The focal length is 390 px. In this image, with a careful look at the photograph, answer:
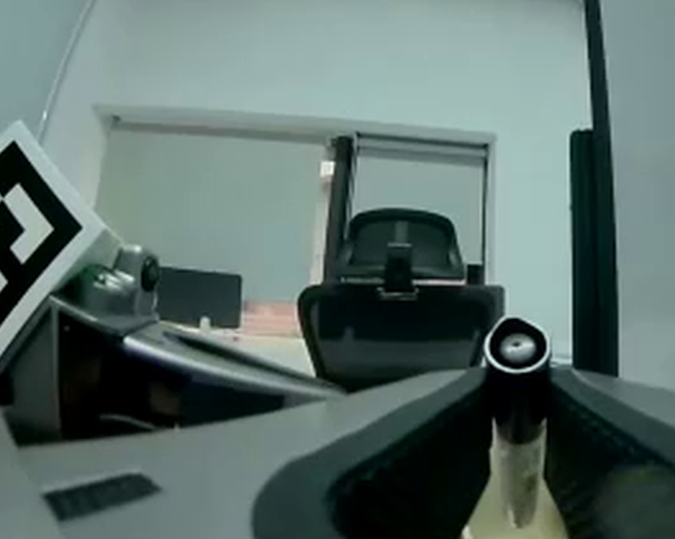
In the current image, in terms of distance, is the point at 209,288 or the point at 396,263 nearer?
the point at 396,263

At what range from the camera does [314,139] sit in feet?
6.735

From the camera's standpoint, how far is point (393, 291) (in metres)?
0.986

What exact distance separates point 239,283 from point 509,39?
187.2 cm

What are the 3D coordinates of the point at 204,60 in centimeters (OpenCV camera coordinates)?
(-78.7, -105.4, 202.9)

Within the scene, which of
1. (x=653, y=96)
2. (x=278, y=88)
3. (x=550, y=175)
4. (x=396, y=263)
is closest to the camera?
(x=653, y=96)

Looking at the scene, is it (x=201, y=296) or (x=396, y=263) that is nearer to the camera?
(x=396, y=263)

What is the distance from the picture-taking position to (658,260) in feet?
0.470

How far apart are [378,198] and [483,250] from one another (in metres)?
0.611

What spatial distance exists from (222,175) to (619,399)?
7.255 ft

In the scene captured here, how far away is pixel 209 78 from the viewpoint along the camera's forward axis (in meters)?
2.022

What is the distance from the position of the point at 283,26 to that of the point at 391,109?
76.9 centimetres

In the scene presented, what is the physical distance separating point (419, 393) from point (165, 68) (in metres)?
2.453

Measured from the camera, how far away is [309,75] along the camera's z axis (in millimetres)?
1933

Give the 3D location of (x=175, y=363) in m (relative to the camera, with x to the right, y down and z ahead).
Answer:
(-0.062, 0.036, 0.160)

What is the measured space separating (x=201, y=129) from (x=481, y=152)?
1.525 meters

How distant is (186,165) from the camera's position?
2153 mm

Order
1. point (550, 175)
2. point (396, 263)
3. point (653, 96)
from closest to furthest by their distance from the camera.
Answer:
point (653, 96) < point (396, 263) < point (550, 175)

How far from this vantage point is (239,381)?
0.545ft

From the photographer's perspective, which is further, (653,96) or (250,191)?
(250,191)

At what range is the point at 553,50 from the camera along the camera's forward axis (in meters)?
1.717

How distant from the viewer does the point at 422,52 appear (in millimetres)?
1836

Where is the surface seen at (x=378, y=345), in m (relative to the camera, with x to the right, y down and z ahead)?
(0.103, 0.203, 1.080)
